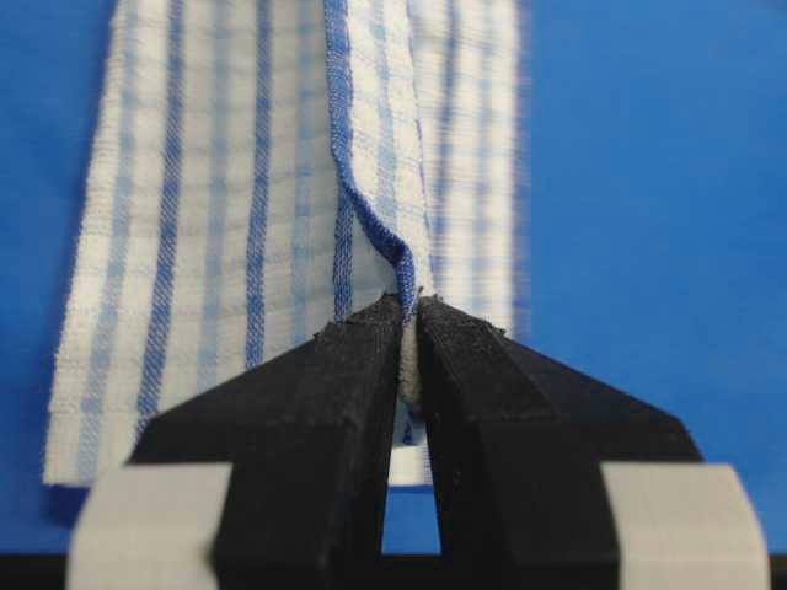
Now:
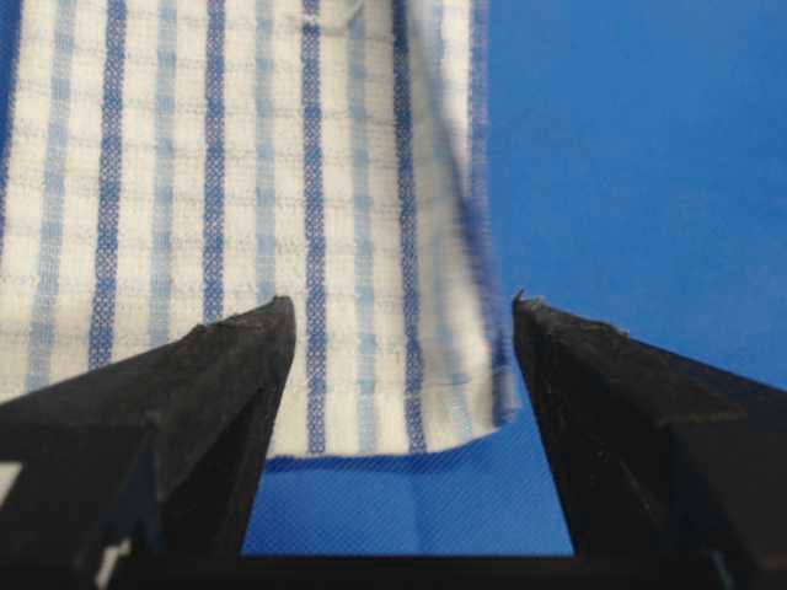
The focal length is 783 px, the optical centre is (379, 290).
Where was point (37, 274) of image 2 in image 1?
[100, 307]
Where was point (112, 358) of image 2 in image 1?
[163, 384]
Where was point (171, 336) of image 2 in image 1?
[217, 367]
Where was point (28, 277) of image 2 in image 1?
[92, 309]
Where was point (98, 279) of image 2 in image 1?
[154, 313]
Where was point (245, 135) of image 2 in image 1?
[288, 191]
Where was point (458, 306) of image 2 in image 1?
hidden
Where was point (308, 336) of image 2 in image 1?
hidden
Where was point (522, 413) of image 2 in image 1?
hidden
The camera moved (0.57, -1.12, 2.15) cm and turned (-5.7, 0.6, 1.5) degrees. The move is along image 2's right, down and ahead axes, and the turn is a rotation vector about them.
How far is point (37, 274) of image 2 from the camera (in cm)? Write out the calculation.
In image 1: (100, 307)
Lens distortion: small
Corrected for the turn = (100, 307) rotated by (5.7, -0.6, -1.5) degrees = (90, 236)
Disparity in x = 90 − 37 = 53 px
Pixels from centre = 90 − 379 = -289 px
Depth = (focal length × move right − pixels from centre × move ahead) ÷ disparity = (783 × 0.57 − (-289) × 2.15) ÷ 53 = (446.31 − (-621.35)) ÷ 53 = 1067.66 ÷ 53 = 20.1 cm
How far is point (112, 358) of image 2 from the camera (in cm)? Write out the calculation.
In image 1: (163, 384)
Lens distortion: small
Corrected for the turn = (163, 384) rotated by (5.7, -0.6, -1.5) degrees = (157, 312)
Disparity in y = 312 − 358 = -46 px
Pixels from centre = 312 − 290 = 22 px
Depth = (focal length × move down − pixels from centre × move ahead) ÷ disparity = (783 × (-1.12) − 22 × 2.15) ÷ (-46) = (-876.96 − 47.3) ÷ (-46) = -924.26 ÷ (-46) = 20.1 cm
